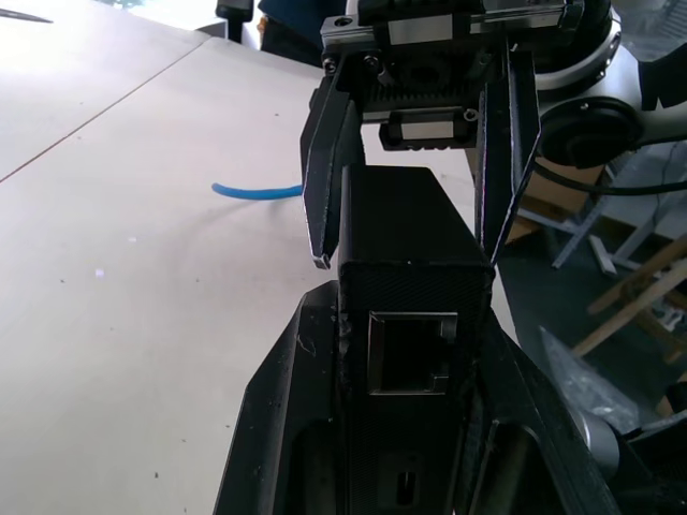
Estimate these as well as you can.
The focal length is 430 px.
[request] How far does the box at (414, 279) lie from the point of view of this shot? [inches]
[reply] 2.5 in
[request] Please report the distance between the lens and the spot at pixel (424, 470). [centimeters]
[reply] 7.1 cm
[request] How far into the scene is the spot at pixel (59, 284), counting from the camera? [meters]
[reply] 0.237 m
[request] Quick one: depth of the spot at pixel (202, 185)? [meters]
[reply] 0.340 m
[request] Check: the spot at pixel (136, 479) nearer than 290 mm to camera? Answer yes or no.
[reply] Yes
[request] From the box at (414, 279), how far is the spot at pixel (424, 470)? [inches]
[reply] 1.3 in
